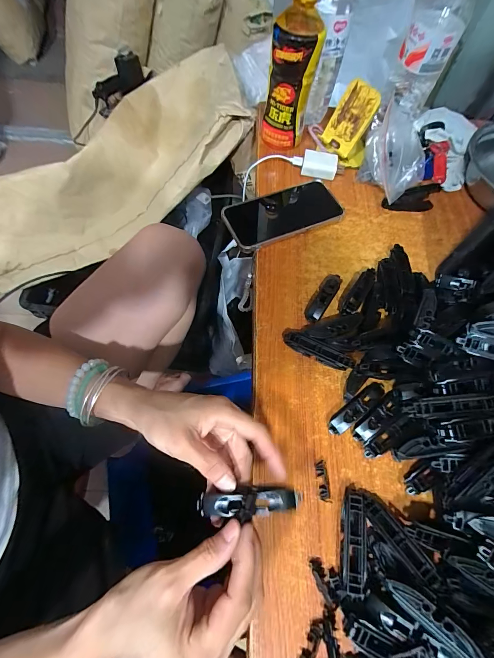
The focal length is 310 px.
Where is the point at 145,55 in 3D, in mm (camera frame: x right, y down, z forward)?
(-350, -949, 1072)

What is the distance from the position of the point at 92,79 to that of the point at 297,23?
104.9 cm

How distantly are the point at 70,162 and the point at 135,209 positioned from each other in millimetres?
149

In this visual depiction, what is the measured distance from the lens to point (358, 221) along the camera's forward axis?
18.20 inches

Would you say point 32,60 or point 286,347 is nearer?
point 286,347

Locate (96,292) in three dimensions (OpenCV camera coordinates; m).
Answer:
(-0.190, -0.046, 0.389)

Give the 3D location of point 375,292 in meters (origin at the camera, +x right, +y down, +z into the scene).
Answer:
(0.163, -0.047, 0.394)

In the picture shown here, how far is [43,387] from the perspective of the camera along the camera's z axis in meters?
0.310

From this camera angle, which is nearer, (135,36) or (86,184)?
(86,184)

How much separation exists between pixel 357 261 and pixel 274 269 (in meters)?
0.117

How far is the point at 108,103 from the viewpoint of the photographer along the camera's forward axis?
113.3 cm

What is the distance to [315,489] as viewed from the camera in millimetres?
303

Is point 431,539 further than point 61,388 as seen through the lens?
No

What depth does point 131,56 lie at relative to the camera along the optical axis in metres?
1.062

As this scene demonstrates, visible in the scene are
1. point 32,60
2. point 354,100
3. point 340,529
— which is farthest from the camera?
point 32,60

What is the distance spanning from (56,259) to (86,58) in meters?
0.852

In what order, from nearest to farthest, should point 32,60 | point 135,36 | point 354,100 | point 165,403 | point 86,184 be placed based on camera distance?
point 165,403
point 354,100
point 86,184
point 135,36
point 32,60

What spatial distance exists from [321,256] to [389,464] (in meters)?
0.268

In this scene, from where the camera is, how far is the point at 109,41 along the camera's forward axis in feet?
3.360

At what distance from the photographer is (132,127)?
0.683 meters

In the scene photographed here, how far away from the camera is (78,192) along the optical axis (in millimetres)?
693

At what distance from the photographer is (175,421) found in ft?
0.799

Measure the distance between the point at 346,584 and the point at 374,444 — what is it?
11.9cm
